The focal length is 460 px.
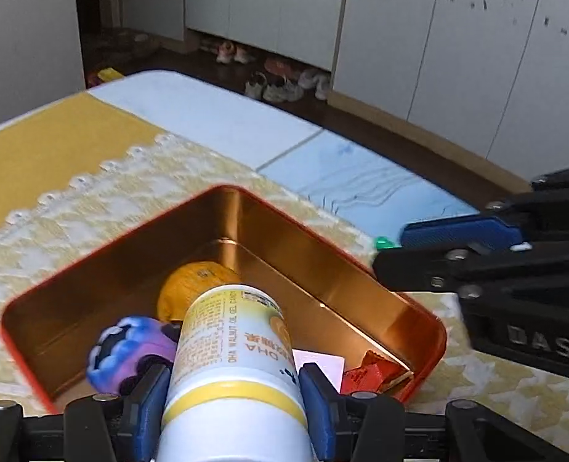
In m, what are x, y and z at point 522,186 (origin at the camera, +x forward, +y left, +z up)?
(1.823, -1.044, 0.207)

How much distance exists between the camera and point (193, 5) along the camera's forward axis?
2400 millimetres

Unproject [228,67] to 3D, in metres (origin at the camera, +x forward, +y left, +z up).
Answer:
(2.508, 0.301, 0.934)

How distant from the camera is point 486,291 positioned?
0.126 meters

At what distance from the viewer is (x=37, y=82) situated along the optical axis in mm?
1140

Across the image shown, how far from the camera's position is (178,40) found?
2.619m

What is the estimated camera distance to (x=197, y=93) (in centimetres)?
56.2

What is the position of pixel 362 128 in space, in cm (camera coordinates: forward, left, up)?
(209.2, -36.6, 47.5)

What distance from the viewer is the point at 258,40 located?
2296 mm

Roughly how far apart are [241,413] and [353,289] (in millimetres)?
200

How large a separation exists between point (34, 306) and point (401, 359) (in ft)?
0.741

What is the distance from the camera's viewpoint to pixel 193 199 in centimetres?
29.9

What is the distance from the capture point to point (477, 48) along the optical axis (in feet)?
5.466

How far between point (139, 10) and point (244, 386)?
3.098 metres

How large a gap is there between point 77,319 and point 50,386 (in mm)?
47

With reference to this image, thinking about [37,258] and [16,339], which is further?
[37,258]

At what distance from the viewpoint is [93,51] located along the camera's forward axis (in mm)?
2522

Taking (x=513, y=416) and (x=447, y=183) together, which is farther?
(x=447, y=183)

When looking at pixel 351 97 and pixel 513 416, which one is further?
pixel 351 97

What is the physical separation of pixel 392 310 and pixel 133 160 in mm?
290

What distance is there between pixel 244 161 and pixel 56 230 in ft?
0.637

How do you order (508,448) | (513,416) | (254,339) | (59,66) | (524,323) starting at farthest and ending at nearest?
(59,66) → (513,416) → (254,339) → (524,323) → (508,448)

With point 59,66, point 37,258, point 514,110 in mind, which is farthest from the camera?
point 514,110
